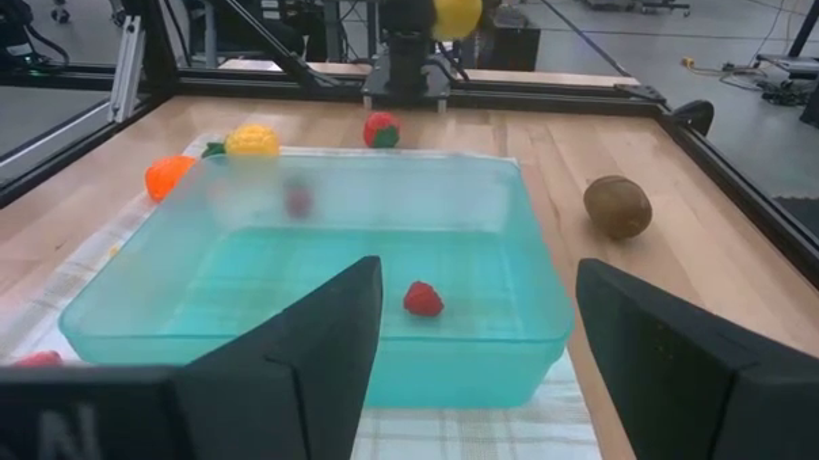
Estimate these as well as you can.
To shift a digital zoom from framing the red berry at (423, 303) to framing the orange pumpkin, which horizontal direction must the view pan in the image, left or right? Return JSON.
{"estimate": "left"}

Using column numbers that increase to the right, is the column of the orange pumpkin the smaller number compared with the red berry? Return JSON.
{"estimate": "yes"}

